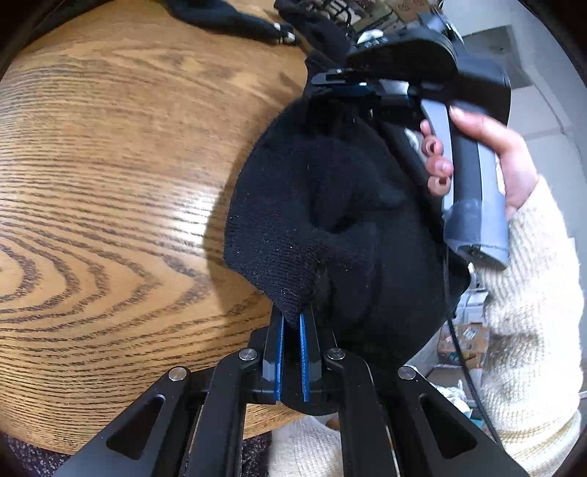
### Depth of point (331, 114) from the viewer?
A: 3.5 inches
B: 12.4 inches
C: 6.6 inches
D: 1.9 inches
C

